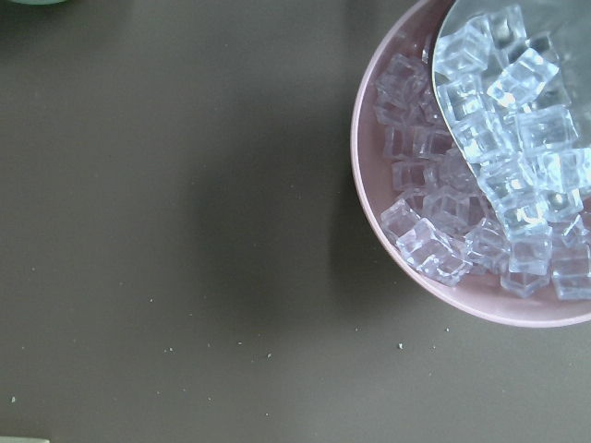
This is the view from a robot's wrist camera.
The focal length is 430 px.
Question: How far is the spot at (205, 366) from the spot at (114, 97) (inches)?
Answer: 8.6

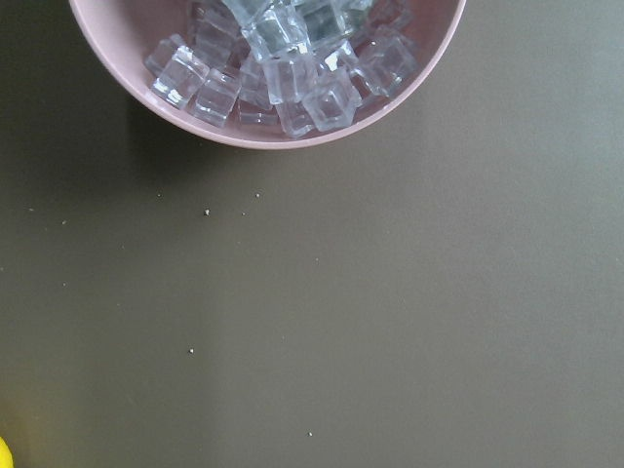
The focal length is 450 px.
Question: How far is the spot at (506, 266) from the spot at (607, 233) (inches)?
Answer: 3.2

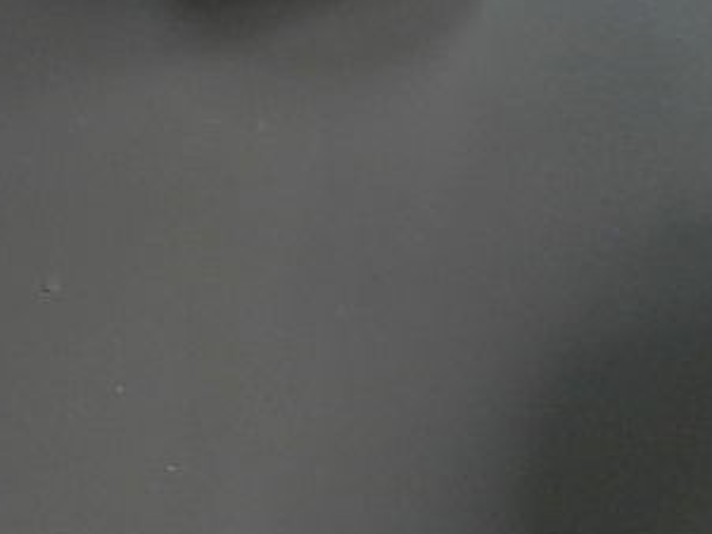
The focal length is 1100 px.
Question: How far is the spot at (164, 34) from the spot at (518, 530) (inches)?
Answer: 9.2

